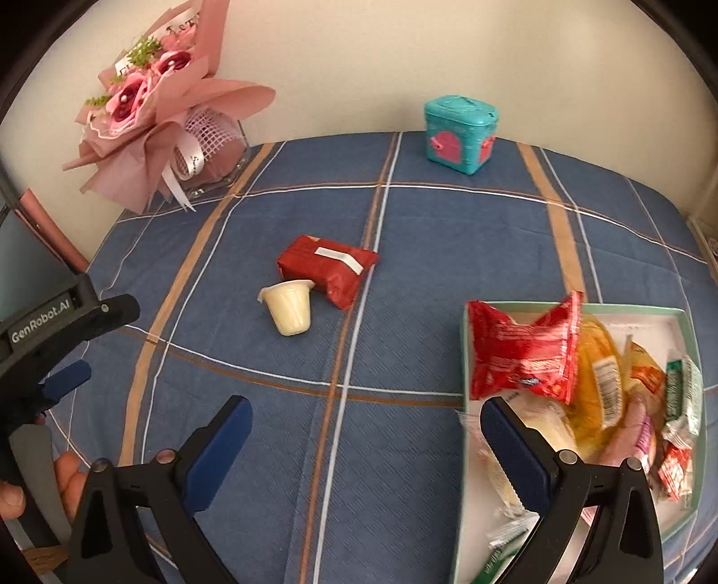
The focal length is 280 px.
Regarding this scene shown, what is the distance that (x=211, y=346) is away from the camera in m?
0.232

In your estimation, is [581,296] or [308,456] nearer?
[581,296]

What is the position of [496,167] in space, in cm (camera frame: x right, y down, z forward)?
(17.5, -19.6, 29.9)

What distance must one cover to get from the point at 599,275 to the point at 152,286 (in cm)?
53.0

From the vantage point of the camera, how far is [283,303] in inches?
8.09

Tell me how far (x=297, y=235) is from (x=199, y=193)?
250 millimetres

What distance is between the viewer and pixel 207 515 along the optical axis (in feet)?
0.519

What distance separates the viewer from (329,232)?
0.273 meters

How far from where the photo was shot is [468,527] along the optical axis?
0.138 m

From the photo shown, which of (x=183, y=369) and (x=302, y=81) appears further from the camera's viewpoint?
(x=302, y=81)

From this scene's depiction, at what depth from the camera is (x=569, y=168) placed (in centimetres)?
29.3

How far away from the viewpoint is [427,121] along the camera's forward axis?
267 mm

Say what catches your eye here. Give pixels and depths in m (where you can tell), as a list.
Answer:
- teal toy case (460, 135): 0.252 m
- blue plaid tablecloth (278, 449): 0.184 m
- pink paper-wrapped rose bouquet (153, 121)
- red wrapped snack bar (328, 267): 0.223 m
- small cream jelly cup (290, 308): 0.207 m
- red crinkled packet (521, 355): 0.138 m

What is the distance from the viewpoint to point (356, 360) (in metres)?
0.210

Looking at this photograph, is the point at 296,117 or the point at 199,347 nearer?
the point at 199,347

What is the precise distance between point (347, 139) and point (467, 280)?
0.306 m

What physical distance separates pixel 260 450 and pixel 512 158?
0.459 m

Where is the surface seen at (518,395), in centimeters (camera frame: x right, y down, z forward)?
(10.0, 5.1, 15.4)
